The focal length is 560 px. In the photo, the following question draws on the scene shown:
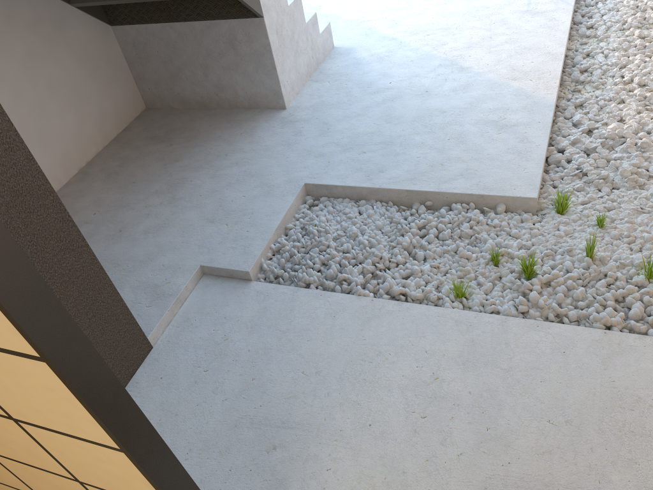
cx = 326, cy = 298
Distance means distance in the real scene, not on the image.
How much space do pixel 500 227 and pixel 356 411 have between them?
1.18m

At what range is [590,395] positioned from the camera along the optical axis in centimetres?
194

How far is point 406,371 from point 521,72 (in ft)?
7.61

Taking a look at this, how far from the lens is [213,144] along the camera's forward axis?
3541 millimetres

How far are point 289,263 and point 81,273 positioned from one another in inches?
39.4

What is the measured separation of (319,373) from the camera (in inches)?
87.1

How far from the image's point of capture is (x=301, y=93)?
3818mm

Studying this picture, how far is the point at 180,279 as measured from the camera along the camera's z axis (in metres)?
2.68

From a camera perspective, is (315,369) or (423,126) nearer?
(315,369)

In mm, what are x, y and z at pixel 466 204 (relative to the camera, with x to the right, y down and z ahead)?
(693, -464, 2786)

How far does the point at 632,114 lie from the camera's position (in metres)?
3.07

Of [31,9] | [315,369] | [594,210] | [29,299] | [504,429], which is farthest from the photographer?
[31,9]

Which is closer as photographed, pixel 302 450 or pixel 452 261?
pixel 302 450

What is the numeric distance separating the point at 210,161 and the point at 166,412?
5.71 ft

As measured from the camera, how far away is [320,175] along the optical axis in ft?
10.1

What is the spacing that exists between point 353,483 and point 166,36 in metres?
3.09

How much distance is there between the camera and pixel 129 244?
2953mm

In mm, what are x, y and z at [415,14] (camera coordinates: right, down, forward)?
(698, -2221, 4416)

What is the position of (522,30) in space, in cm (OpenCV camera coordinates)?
(135, -185, 388)

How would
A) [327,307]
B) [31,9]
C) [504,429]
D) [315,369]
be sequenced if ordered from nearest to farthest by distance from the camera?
[504,429] → [315,369] → [327,307] → [31,9]

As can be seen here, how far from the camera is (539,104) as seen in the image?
318 cm

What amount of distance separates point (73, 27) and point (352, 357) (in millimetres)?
2781
